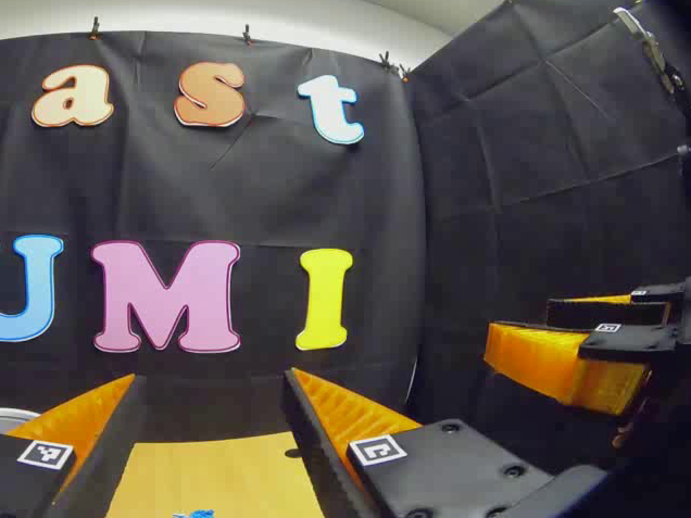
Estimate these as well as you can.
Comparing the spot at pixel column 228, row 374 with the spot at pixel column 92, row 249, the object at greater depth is the spot at pixel column 228, row 374.
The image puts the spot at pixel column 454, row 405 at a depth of 90.3 centimetres.
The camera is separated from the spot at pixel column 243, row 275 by 78.1 centimetres.
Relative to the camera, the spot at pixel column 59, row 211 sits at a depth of 55.3 centimetres.
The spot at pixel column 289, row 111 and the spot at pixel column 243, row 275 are 50.7 centimetres apart.
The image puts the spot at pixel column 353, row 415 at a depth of 11.1 centimetres.
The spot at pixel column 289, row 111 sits 85.1 centimetres from the camera.
